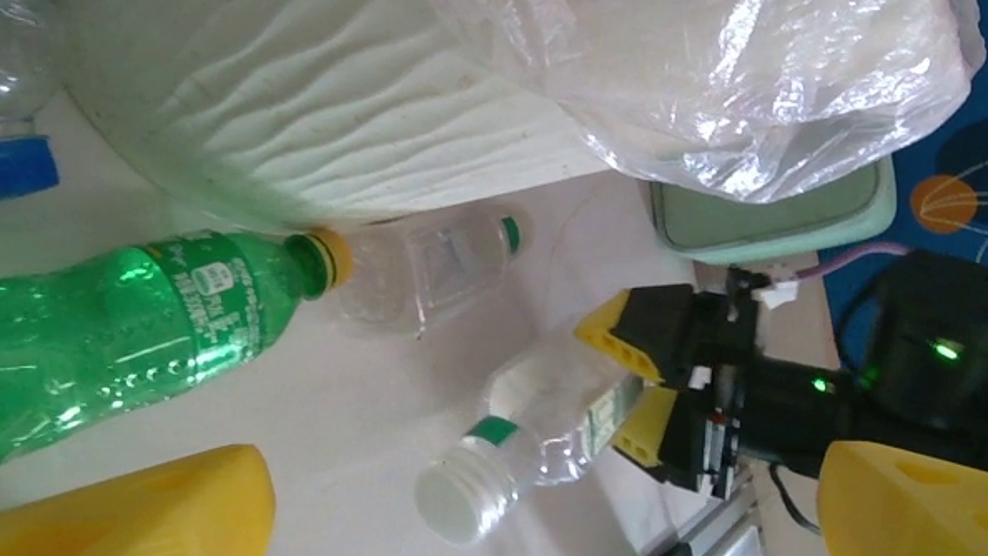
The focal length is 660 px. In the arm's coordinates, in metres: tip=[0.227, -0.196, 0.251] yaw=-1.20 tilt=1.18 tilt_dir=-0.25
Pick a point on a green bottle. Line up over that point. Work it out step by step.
Green bottle: pixel (150, 335)
Going straight down, the gripper lands: left of the picture
Offset right in the picture ~ 0.015 m
Offset up in the picture ~ 0.051 m
Picture right, in the arm's axes = (cos(yaw), sin(yaw)) = (cos(-1.20), sin(-1.20)) = (0.362, -0.932)
Picture up, in the arm's axes = (-sin(yaw), cos(yaw)) = (0.932, 0.362)
Move = offset right * picture right + offset up * picture up = 0.015 * (0.362, -0.932) + 0.051 * (0.932, 0.362) = (0.053, 0.004) m
New position = tip + move = (0.227, -0.196) + (0.053, 0.004) = (0.280, -0.192) m
Distance to move = sqrt(0.053**2 + 0.004**2) = 0.053 m
Lined up already (within 0.02 m)? 0.053 >= 0.02, so no
